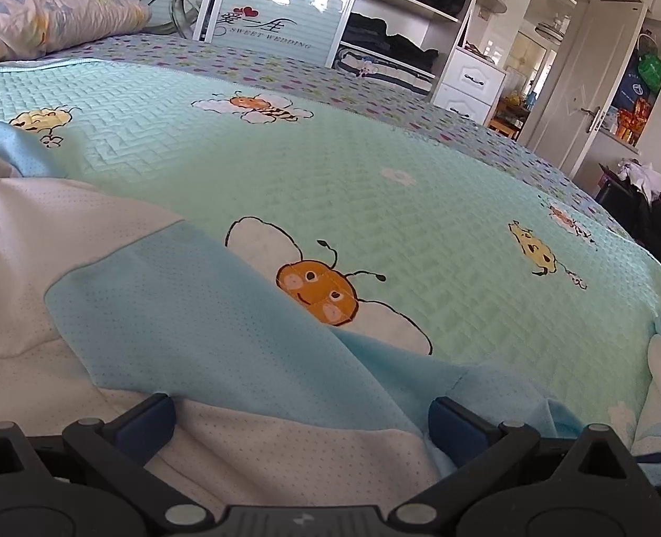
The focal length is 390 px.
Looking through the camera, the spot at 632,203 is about 1.6 m away.
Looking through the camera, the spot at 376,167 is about 0.4 m away.
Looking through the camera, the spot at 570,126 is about 2.4 m away.
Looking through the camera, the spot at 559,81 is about 2.6 m away.
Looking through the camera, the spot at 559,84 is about 2.6 m away.
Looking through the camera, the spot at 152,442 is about 0.1 m away.
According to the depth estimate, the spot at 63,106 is 0.4 m from the camera.
